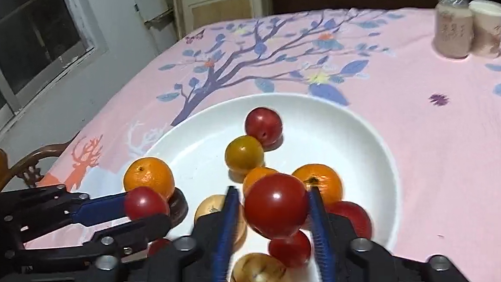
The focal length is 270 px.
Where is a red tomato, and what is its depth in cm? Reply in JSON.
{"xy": [276, 206], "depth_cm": 11.0}
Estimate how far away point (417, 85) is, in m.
0.32
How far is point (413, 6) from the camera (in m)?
1.04
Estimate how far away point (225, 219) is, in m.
0.09
